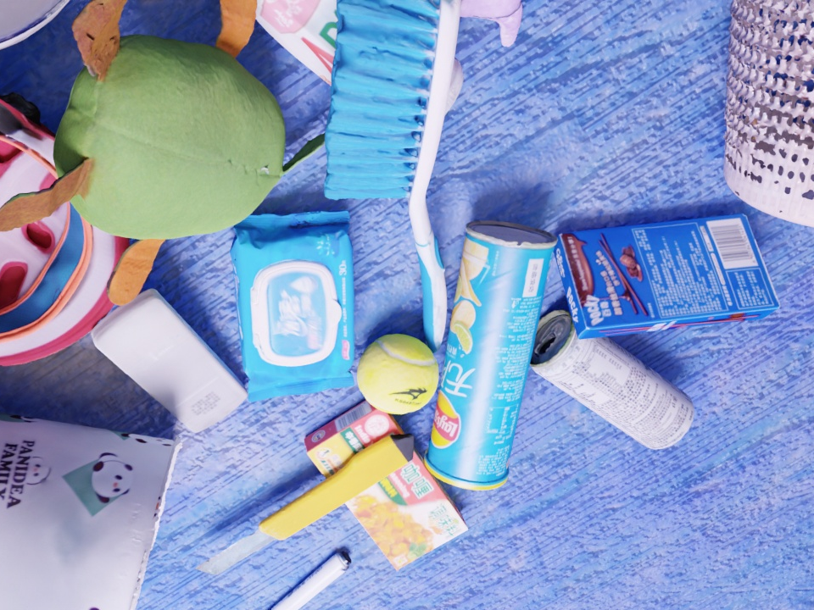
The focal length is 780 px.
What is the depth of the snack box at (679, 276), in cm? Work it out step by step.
Opposite edges: (562, 286), (764, 262)
True size ≈ 16.2 cm
Apparent size = √((764 − 562)² + (286 − 262)²) = 203 px
Distance from the camera = focal length × true size / apparent size = 780 × 16.2 / 203 = 62.2 cm
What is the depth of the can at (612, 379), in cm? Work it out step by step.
Opposite edges: (537, 329), (688, 431)
True size ≈ 15.4 cm
Apparent size = √((688 − 537)² + (431 − 329)²) = 182 px
Distance from the camera = focal length × true size / apparent size = 780 × 15.4 / 182 = 66.0 cm
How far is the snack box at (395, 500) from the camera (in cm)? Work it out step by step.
Opposite edges: (336, 417), (430, 551)
True size ≈ 14.5 cm
Apparent size = √((430 − 336)² + (551 − 417)²) = 164 px
Distance from the camera = focal length × true size / apparent size = 780 × 14.5 / 164 = 69.0 cm
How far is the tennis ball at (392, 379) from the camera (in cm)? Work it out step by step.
Opposite edges: (356, 374), (438, 374)
True size ≈ 6.7 cm
Apparent size = 438 − 356 = 82 px
Distance from the camera = focal length × true size / apparent size = 780 × 6.7 / 82 = 63.7 cm
